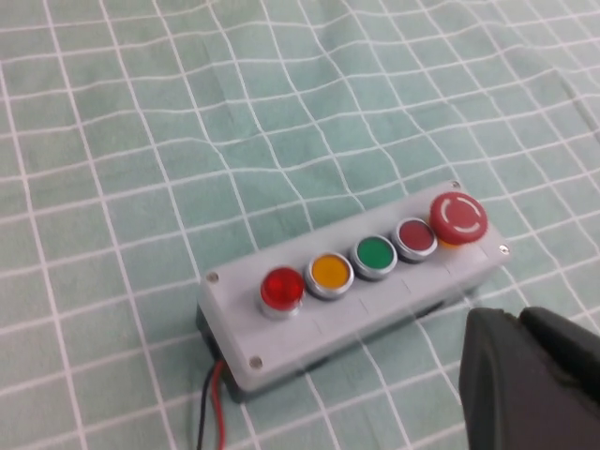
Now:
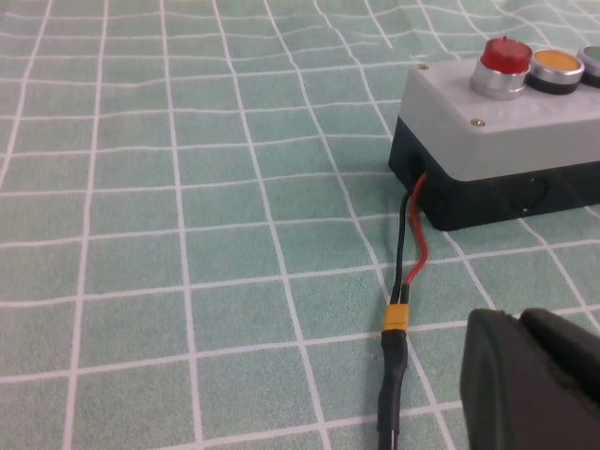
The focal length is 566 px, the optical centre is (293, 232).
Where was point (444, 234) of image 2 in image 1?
[242, 408]
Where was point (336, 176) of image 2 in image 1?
[143, 352]
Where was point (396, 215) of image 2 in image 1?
[199, 394]
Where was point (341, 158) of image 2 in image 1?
[150, 323]
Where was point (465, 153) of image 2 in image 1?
[248, 381]
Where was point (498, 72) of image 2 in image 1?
[274, 309]
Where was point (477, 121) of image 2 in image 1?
[256, 359]
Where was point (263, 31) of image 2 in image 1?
[61, 117]
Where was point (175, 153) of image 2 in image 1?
out of view
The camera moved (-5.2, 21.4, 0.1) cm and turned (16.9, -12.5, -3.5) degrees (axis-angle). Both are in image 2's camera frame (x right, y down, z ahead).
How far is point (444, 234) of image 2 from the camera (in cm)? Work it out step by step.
Same point in image 1: (242, 408)
Lens distortion: small
Without the rotation = (242, 408) rotated by (-16.9, 12.5, 3.5) degrees = (351, 617)
Parallax in y = 617 − 234 = 383 px
Pixels from centre = 617 − 232 = 385 px
Depth = (focal length × move down − pixels from centre × move ahead) ÷ parallax = (566 × 21.4 − 385 × 0.1) ÷ 383 = (12112.4 − 38.5) ÷ 383 = 12073.9 ÷ 383 = 31.5 cm
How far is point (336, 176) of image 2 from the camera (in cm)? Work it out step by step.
Same point in image 1: (143, 352)
Lens distortion: small
Without the rotation = (143, 352) rotated by (-16.9, 12.5, 3.5) degrees = (248, 529)
Parallax in y = 529 − 176 = 353 px
Pixels from centre = 529 − 232 = 297 px
Depth = (focal length × move down − pixels from centre × move ahead) ÷ parallax = (566 × 21.4 − 297 × 0.1) ÷ 353 = (12112.4 − 29.7) ÷ 353 = 12082.7 ÷ 353 = 34.2 cm
